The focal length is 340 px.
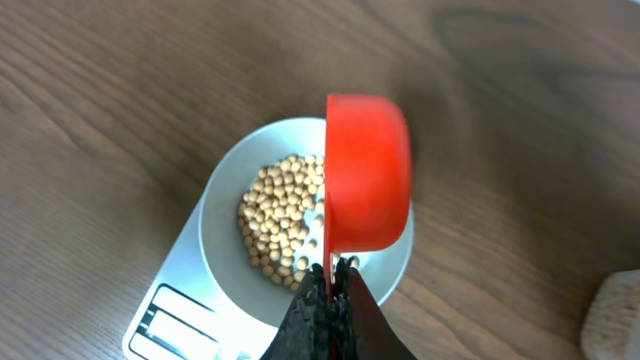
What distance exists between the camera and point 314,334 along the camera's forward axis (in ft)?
0.22

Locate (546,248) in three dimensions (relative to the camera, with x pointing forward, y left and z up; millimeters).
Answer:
(273, -186, -57)

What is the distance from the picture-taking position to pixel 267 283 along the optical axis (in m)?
0.21

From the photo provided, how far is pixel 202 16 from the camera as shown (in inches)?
11.61

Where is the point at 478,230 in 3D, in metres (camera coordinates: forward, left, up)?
(0.274, -0.130, -0.041)

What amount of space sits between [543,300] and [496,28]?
0.777ft

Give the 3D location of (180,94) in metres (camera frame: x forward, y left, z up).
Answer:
(0.285, 0.119, 0.073)

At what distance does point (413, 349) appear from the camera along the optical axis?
0.26 m

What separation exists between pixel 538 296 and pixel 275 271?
0.21 m

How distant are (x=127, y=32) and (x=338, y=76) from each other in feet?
0.62

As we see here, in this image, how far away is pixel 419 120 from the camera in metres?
0.29

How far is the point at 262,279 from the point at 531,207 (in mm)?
227

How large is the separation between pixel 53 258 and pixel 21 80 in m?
0.15

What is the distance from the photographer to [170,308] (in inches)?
9.54

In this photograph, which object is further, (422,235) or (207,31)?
(207,31)

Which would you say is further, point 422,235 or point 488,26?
point 488,26

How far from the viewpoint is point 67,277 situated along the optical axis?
0.863ft

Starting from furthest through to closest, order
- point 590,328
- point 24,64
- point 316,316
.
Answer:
point 24,64, point 590,328, point 316,316

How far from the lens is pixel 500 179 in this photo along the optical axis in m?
0.28

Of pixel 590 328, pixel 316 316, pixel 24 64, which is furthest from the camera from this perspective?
pixel 24 64

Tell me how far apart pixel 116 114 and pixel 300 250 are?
0.20 m

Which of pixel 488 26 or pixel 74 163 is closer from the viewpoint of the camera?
pixel 74 163

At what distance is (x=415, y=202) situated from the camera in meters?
0.28
